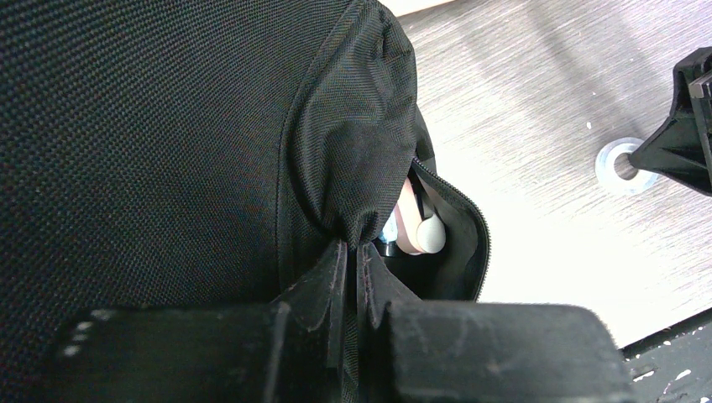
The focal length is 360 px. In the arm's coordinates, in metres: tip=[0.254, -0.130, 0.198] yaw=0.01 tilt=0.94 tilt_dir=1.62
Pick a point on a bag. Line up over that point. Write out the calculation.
Bag: at (216, 140)
Where the gripper would land: (361, 236)
Offset right in the picture ≈ -0.041 m
Offset up in the picture ≈ 0.036 m
Picture right, in the arm's axes = (cos(yaw), sin(yaw)) = (cos(0.01), sin(0.01)) = (1.000, 0.010)
Picture up, in the arm's axes = (-sin(yaw), cos(yaw)) = (-0.010, 1.000)
Move = offset right · picture right + offset up · picture up = -0.041 · (1.000, 0.010) + 0.036 · (-0.010, 1.000) = (-0.041, 0.036) m
New position = tip + move = (0.254, -0.130) + (-0.041, 0.036) = (0.213, -0.094) m
Length of the move = √((-0.041)² + 0.036²) = 0.055 m
Lined up before moving (within 0.02 m)? 0.055 ≥ 0.02, so no
